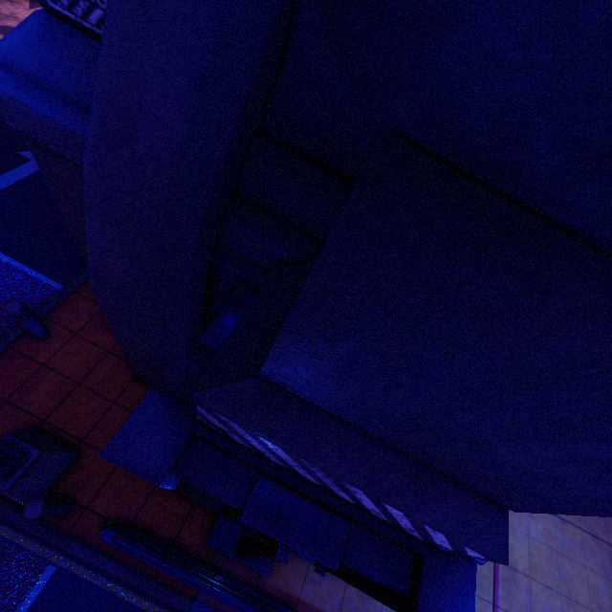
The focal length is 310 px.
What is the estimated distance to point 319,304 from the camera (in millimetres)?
1318

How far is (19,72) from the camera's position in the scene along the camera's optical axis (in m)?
3.19

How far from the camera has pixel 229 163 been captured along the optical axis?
2604 millimetres

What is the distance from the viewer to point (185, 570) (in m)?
3.69

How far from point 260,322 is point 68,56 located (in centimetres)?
337

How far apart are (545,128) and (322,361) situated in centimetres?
136

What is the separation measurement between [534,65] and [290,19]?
2667 millimetres

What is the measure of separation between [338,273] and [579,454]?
1.40m

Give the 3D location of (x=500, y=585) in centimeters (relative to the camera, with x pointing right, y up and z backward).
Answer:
(367, -527, -577)

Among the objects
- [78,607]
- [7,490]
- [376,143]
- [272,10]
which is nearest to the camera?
[272,10]

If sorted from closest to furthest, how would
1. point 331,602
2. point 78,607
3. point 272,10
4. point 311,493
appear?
point 272,10
point 311,493
point 78,607
point 331,602

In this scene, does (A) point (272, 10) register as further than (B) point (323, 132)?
No

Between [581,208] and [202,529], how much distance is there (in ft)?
20.1

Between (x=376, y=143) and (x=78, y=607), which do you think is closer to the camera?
(x=376, y=143)

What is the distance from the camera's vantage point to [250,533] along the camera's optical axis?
3.03 metres

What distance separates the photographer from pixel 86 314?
238 inches

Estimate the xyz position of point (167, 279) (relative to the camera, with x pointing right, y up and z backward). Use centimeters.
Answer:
(-135, 26, -299)

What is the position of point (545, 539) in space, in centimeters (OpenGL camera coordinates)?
(506, -494, -647)

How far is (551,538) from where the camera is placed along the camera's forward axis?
652cm

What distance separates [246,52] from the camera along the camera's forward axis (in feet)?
7.06

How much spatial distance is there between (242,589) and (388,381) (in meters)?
4.86

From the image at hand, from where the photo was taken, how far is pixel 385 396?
5.57 feet

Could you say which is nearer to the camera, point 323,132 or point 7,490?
point 323,132
